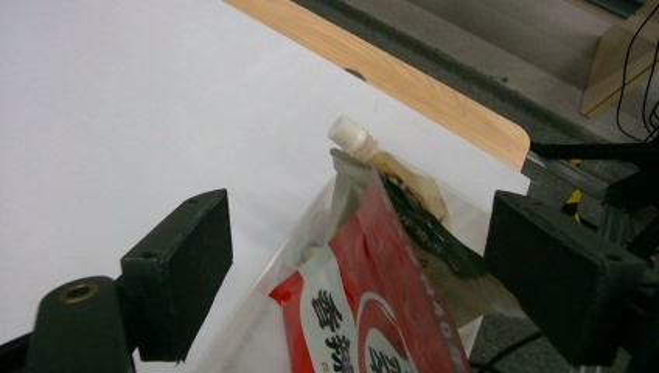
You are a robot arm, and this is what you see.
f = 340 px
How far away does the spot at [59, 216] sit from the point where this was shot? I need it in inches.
Maybe 11.9 in.
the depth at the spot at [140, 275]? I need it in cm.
Close to 6.4 cm.
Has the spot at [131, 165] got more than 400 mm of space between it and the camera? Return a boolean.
false
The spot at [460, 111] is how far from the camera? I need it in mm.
Estimated at 456 mm.
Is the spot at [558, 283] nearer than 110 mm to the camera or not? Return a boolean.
true
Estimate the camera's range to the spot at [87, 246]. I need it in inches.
Somewhere near 11.6 in.
